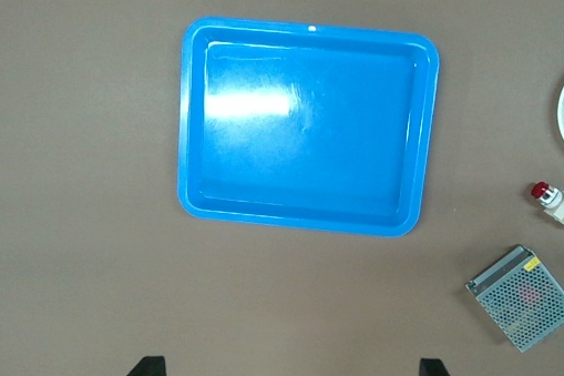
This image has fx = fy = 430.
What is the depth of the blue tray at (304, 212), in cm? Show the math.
True size ≈ 33.3 cm
Opposite edges: (180, 115), (430, 138)
Apparent size = √((430 - 180)² + (138 - 115)²) = 251 px
Depth = focal length × true size / apparent size = 430 × 33.3 / 251 = 57.0 cm
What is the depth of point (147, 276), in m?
0.645
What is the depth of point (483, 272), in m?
0.623
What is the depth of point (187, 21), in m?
0.577
